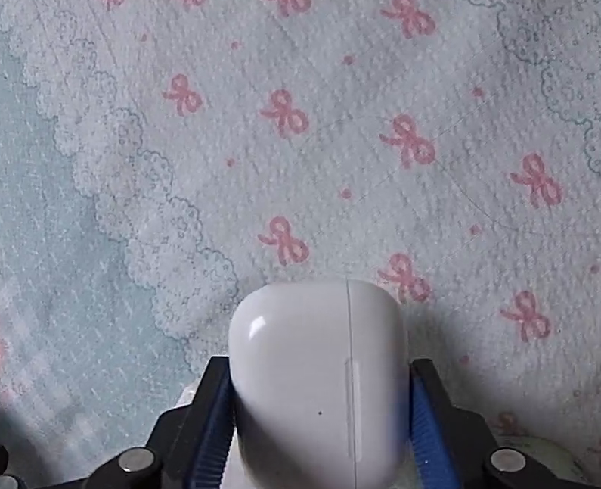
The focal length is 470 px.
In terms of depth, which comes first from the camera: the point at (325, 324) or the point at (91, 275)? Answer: The point at (325, 324).
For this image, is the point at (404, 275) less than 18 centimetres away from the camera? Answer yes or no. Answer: Yes.
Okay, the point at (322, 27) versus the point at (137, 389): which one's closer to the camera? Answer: The point at (322, 27).
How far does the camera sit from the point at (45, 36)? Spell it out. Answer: Seventeen centimetres.
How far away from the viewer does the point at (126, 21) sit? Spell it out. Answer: Fifteen centimetres.
